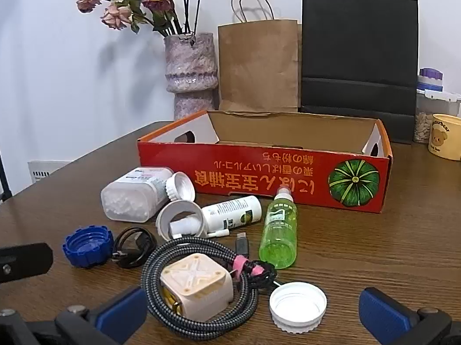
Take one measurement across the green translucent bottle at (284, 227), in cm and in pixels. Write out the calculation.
Actual size ≈ 3.0 cm
Endpoints: (265, 224), (296, 230)
Size in the image = sqrt((296 - 265)^2 + (230 - 224)^2) = 32 px
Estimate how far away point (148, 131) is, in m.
0.787
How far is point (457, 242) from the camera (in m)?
0.310
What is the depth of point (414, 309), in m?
0.230
